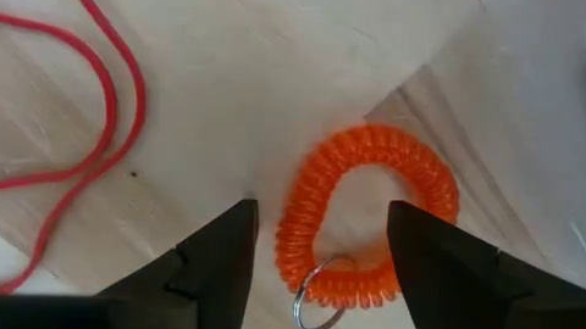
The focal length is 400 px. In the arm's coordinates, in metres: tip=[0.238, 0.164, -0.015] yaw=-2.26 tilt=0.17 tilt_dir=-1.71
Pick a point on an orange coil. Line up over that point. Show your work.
Orange coil: pixel (372, 144)
Where the gripper would land: (323, 214)
Error right in the picture ≈ 0.012 m
Error up in the picture ≈ 0.020 m
Picture right, in the arm's axes = (cos(yaw), sin(yaw)) = (cos(-2.26), sin(-2.26)) = (-0.636, -0.772)
Picture up, in the arm's axes = (-sin(yaw), cos(yaw)) = (0.772, -0.636)
Move = error right · picture right + error up · picture up = 0.012 · (-0.636, -0.772) + 0.020 · (0.772, -0.636) = (0.008, -0.022) m
New position = tip + move = (0.238, 0.164) + (0.008, -0.022) = (0.246, 0.142) m
Length of the move = √(0.008² + (-0.022)²) = 0.023 m
Lined up already (within 0.02 m)? 0.023 ≥ 0.02, so no
